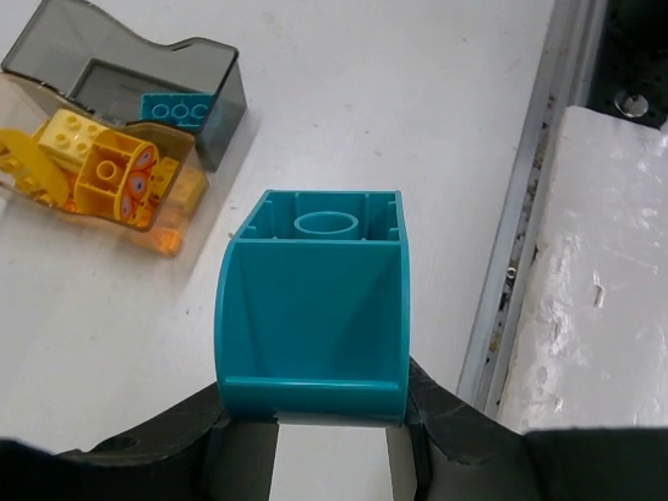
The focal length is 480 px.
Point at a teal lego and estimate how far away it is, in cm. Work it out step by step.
Position in the image: (313, 303)
Edges: (216, 307), (409, 309)
Apparent span = √((409 − 216)² + (309 − 307)²) = 193 px
Real span ≈ 3.3 cm
Depth = focal length × real span / apparent span = 480 × 3.3 / 193 = 8.2 cm
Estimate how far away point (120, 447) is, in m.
0.07
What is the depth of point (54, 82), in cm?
39.6
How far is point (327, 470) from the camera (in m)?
0.34
